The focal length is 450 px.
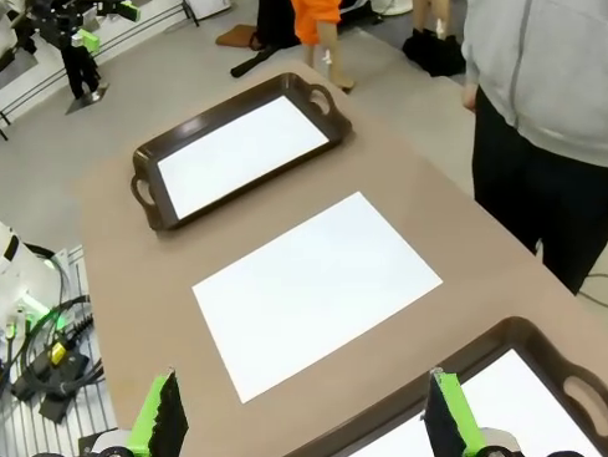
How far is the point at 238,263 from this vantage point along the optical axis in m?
0.668

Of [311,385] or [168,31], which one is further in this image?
[168,31]

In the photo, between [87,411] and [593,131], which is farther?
[87,411]

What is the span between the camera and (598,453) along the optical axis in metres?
0.364

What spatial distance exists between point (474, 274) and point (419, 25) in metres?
2.403

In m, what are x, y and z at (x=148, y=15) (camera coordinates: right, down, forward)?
(-1.540, -2.138, 3.966)

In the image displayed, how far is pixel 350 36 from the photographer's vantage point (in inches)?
114.65

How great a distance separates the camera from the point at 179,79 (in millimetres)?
3242

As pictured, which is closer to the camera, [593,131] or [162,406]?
[162,406]

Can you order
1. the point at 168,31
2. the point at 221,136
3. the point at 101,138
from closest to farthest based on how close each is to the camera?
the point at 221,136
the point at 101,138
the point at 168,31

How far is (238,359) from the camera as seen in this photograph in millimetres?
564

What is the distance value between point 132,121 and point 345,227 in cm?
279.4

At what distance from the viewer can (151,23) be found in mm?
4023

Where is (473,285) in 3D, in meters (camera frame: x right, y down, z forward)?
(0.217, 0.072, 0.545)

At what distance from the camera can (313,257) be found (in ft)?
2.099

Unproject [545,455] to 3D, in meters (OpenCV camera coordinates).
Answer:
(0.257, 0.236, 0.385)

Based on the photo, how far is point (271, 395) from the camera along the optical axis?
1.702 ft

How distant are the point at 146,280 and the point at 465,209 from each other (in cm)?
50.7

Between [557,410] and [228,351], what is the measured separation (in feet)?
1.365

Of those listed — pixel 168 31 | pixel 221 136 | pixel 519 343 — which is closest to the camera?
pixel 519 343

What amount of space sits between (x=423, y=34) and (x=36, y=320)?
2.475 m

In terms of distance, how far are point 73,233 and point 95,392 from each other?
1867 mm

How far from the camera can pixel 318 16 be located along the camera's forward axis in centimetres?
208.8
